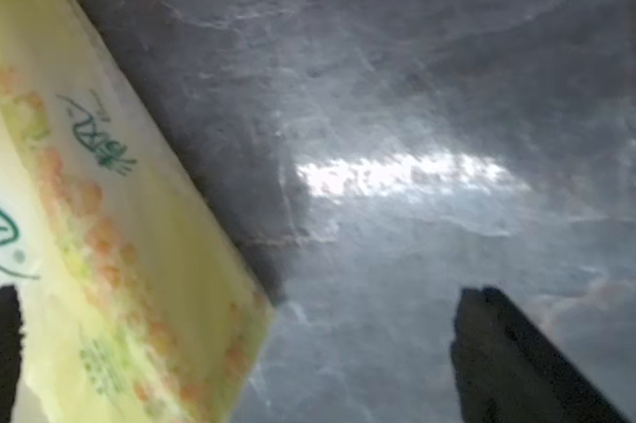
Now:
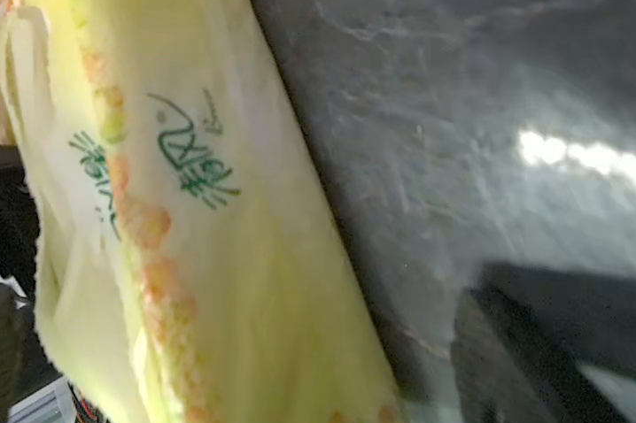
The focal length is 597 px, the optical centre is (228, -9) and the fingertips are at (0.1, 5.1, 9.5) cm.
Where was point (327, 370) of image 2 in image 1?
[219, 276]
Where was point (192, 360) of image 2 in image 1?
[144, 289]
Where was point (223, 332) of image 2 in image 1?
[156, 265]
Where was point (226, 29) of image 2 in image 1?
[90, 44]
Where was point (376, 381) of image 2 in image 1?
[246, 278]
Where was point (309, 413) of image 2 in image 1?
[218, 308]
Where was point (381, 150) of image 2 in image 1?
[234, 107]
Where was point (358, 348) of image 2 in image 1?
[231, 259]
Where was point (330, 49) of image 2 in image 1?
[186, 44]
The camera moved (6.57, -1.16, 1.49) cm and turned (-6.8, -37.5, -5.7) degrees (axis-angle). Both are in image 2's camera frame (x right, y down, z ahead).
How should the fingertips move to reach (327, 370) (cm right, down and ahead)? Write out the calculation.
Match in image 1: (219, 276)
Lens distortion: small
Corrected for the turn = (219, 276) rotated by (6.8, 37.5, 5.7) degrees = (625, 262)
Shift in x = 625 - 327 = 298 px
Pixels from centre = 625 - 228 = 397 px
Depth = (focal length * move right - pixels from centre * move ahead) / shift = (597 * 6.57 - 397 * 1.49) / 298 = (3922.29 - 591.53) / 298 = 3330.76 / 298 = 11.2 cm
Right of the camera ≈ 1.9 cm
Down from the camera ≈ 6.6 cm
Offset = (right, down, depth) - fingertips = (1.9, 6.6, 11.2) - (0.1, 5.1, 9.5) = (1.8, 1.5, 1.7) cm
Between the fingers? no
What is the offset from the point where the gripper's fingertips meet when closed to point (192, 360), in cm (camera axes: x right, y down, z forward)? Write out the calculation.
Match in image 1: (144, 289)
Lens distortion: small
Corrected for the turn = (144, 289) rotated by (6.8, 37.5, 5.7) degrees = (528, 242)
Shift in x = 528 - 192 = 336 px
Pixels from centre = 528 - 228 = 300 px
Depth = (focal length * move right - pixels from centre * move ahead) / shift = (597 * 6.57 - 300 * 1.49) / 336 = (3922.29 - 447) / 336 = 3475.29 / 336 = 10.3 cm
Right of the camera ≈ -0.6 cm
Down from the camera ≈ 6.0 cm
Offset = (right, down, depth) - fingertips = (-0.6, 6.0, 10.3) - (0.1, 5.1, 9.5) = (-0.7, 0.9, 0.8) cm
Between the fingers? maybe
